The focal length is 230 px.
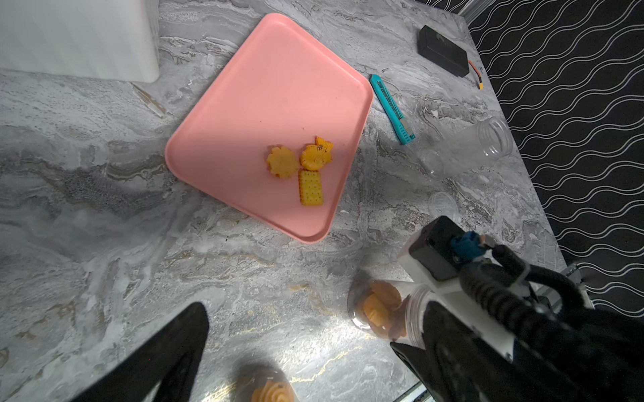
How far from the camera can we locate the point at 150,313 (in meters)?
0.220

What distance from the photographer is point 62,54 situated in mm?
210

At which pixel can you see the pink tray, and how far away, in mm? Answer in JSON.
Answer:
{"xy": [261, 87], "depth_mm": 332}

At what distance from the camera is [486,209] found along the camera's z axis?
0.479 m

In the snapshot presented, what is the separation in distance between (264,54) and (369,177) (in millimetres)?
246

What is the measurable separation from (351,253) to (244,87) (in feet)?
0.882

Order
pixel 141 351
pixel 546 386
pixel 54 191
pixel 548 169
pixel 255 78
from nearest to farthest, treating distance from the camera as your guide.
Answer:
pixel 141 351 → pixel 546 386 → pixel 54 191 → pixel 255 78 → pixel 548 169

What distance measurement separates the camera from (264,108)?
32.4 cm

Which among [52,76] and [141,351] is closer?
[141,351]

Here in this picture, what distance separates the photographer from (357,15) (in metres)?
0.480

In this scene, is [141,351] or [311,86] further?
[311,86]

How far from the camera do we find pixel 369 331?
30.3 cm

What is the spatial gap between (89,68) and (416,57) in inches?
22.81

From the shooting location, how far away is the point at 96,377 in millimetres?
195

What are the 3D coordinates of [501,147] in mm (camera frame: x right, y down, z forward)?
(284, -62, 346)

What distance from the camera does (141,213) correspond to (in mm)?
237

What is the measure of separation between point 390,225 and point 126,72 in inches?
15.09

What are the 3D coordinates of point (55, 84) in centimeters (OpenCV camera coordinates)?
(-27.5, -10.5, 23.6)
